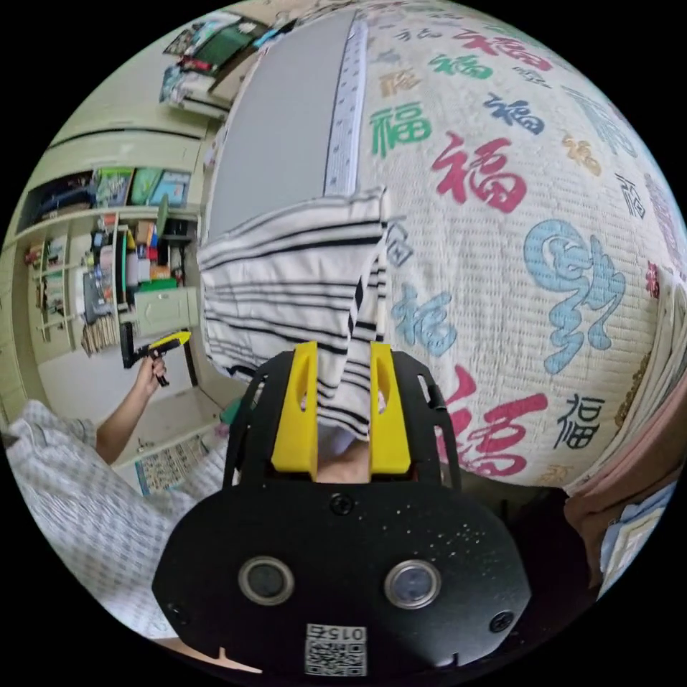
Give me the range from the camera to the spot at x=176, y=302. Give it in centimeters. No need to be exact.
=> 150 cm.
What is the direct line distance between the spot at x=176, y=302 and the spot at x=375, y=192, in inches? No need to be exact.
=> 81 in.
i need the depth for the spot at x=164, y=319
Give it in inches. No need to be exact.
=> 56 in.
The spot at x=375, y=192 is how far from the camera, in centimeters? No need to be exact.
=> 21 cm.
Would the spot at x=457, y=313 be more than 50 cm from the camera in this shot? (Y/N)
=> N.
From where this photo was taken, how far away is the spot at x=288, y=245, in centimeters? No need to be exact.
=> 29 cm.
